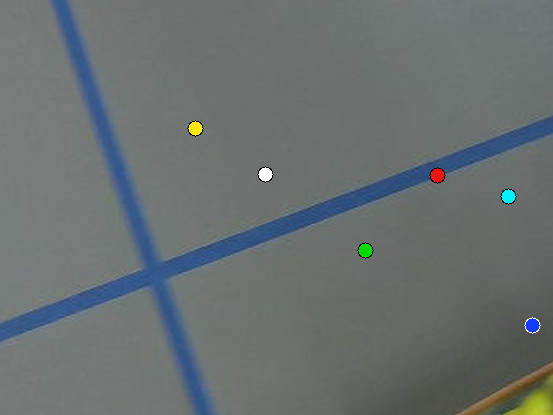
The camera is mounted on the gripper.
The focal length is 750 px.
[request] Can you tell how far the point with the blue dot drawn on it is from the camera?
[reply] 0.395 m
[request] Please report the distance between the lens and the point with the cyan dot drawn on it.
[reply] 0.417 m
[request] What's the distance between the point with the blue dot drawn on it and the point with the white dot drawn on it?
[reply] 0.172 m
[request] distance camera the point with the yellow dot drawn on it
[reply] 0.451 m
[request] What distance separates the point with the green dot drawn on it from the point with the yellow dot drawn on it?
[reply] 0.124 m
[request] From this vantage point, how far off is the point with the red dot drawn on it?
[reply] 0.426 m
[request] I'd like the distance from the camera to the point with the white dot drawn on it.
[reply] 0.438 m
